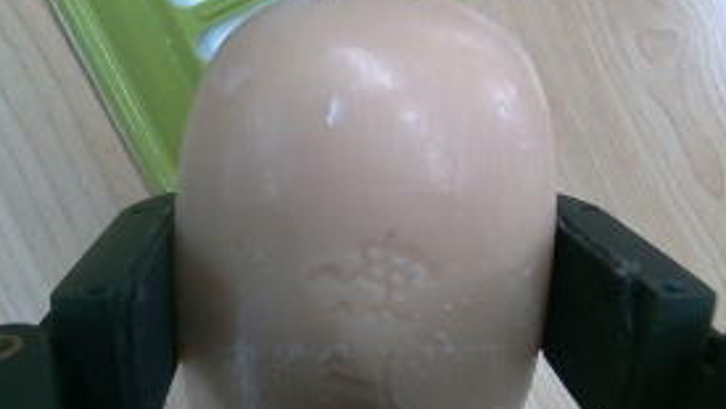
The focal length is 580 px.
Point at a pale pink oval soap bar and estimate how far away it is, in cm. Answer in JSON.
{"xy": [365, 217], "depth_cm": 7.4}
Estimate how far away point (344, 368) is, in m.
0.078
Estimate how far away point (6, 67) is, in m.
0.168
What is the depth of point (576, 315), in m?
0.082
